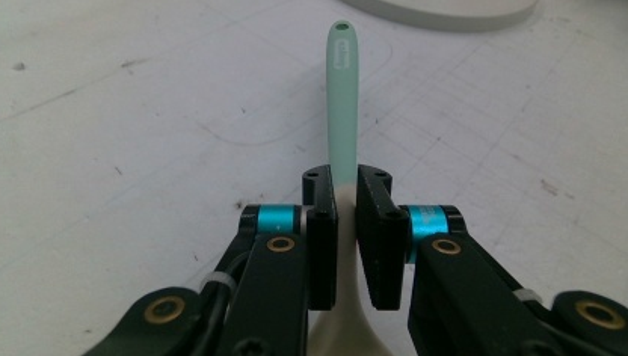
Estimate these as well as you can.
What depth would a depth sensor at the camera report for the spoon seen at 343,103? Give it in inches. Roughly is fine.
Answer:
5 inches
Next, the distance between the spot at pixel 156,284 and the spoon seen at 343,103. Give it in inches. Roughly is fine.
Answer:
4 inches
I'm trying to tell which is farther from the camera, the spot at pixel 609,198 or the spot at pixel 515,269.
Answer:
the spot at pixel 609,198
